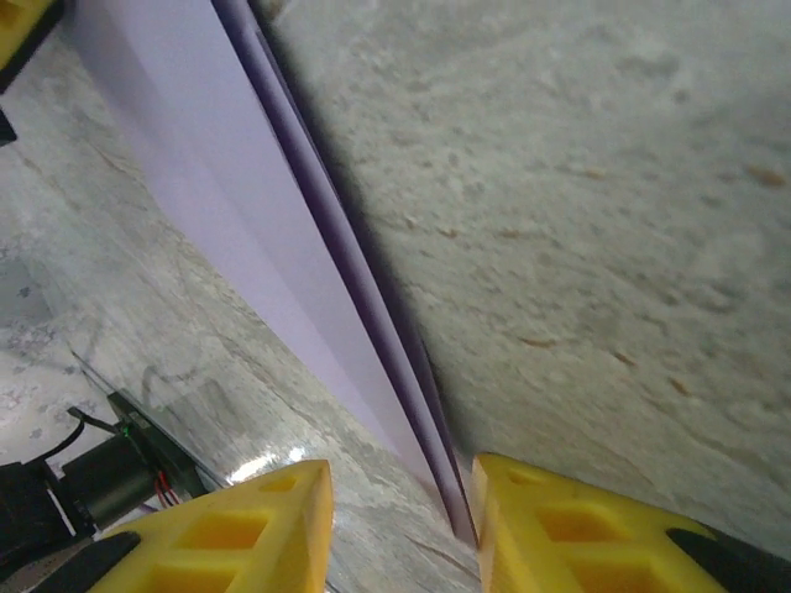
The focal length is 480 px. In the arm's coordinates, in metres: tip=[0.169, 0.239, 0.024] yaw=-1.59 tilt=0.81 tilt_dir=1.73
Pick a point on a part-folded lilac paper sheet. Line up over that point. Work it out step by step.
Part-folded lilac paper sheet: at (186, 73)
Going straight down, the gripper lands at: (433, 452)
Error right in the image: about -0.071 m
Error up in the image: about 0.066 m
Image right, in the arm's axes = (cos(yaw), sin(yaw)) = (cos(-1.59), sin(-1.59)) = (-0.019, -1.000)
Image up, in the arm's axes = (-sin(yaw), cos(yaw)) = (1.000, -0.019)
Move = error right * image right + error up * image up = -0.071 * (-0.019, -1.000) + 0.066 * (1.000, -0.019) = (0.067, 0.070) m
Goal = tip + move = (0.169, 0.239) + (0.067, 0.070) = (0.236, 0.309) m
Length of the move = sqrt(0.067^2 + 0.070^2) = 0.097 m
Lined up already (within 0.02 m)? 0.097 >= 0.02, so no
